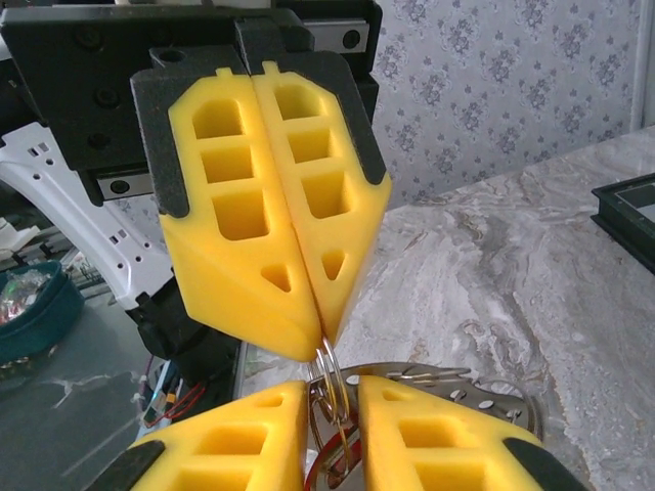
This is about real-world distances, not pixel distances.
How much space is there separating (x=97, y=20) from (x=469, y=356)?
41.0 cm

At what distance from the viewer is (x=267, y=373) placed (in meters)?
0.481

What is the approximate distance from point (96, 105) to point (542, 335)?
16.81 inches

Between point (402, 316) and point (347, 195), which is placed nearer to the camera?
point (347, 195)

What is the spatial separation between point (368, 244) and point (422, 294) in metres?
0.440

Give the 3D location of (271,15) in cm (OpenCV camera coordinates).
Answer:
(-1.6, -6.4, 11.0)

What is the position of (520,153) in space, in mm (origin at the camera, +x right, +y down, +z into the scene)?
(351, -169, 728)

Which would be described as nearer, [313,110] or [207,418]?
[207,418]

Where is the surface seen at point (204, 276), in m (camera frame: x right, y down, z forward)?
(-0.025, 0.006, 0.080)

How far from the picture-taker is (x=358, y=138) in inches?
3.73

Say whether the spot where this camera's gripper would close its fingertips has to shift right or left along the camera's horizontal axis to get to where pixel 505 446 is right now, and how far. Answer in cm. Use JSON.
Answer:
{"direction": "right", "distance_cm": 2.6}

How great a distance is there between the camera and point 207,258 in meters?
0.077

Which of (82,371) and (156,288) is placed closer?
(156,288)

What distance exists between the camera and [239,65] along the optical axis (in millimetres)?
100

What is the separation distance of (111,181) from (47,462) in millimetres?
523

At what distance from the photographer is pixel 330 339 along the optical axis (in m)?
0.081

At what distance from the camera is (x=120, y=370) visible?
1.900 feet

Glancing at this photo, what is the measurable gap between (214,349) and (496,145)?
586 mm

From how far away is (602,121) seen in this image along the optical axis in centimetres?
70.6

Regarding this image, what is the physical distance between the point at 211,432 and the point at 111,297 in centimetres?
81.9

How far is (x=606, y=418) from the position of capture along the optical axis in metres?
0.321

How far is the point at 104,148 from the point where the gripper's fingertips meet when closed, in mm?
96

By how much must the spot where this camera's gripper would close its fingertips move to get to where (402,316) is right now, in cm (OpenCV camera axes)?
(8.9, 5.1, 39.4)

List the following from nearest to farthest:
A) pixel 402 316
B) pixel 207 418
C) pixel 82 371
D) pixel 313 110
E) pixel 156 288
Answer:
pixel 207 418
pixel 313 110
pixel 156 288
pixel 402 316
pixel 82 371

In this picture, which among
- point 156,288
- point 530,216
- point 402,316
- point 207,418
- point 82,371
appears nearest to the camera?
point 207,418

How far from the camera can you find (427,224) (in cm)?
63.3

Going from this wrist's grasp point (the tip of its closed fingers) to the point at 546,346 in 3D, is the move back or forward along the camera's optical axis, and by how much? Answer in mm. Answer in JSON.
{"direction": "forward", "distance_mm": 298}
